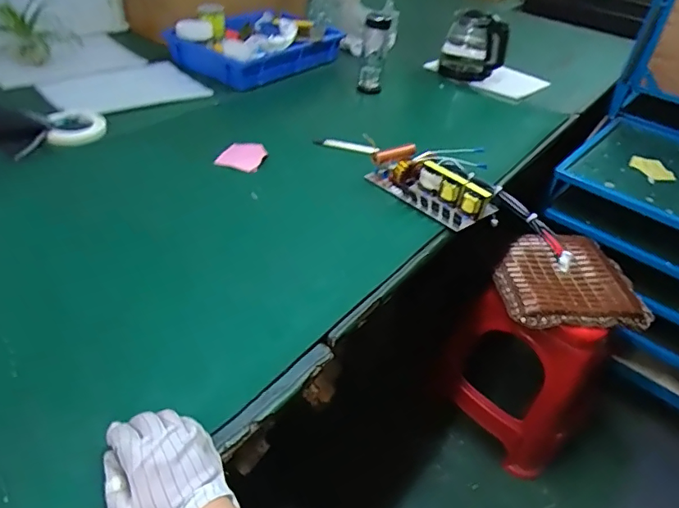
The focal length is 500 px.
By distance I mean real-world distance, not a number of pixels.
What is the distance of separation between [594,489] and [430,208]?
904 millimetres

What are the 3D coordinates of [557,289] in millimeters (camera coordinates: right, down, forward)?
(502, 82, 1162)

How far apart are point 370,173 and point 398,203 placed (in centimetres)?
9.5

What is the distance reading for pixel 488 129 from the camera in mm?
1386

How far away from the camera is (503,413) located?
1.30 m

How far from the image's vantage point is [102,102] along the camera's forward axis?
4.397 feet

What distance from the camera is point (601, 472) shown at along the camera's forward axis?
1273mm

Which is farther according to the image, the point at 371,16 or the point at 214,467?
the point at 371,16

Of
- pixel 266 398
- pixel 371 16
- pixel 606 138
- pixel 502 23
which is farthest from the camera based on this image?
pixel 606 138

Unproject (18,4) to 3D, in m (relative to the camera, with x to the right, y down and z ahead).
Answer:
(-0.910, -0.708, 1.429)

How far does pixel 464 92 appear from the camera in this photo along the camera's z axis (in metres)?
1.44

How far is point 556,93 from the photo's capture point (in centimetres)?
149.5

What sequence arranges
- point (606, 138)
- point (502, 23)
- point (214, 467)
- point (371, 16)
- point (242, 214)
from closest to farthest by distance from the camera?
point (214, 467), point (242, 214), point (371, 16), point (502, 23), point (606, 138)

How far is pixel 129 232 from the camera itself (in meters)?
0.94

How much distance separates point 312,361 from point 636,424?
54.56 inches

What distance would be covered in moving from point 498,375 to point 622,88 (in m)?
1.03

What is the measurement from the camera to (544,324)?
107.5 centimetres

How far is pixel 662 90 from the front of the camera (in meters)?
1.60

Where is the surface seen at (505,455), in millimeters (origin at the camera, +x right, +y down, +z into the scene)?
(430, 521, 1304)

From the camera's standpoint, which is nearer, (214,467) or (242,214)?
(214,467)

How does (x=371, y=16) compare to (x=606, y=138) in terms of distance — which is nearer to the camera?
(x=371, y=16)

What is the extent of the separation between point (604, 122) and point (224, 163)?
4.416 ft

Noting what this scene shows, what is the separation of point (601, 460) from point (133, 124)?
1.37m
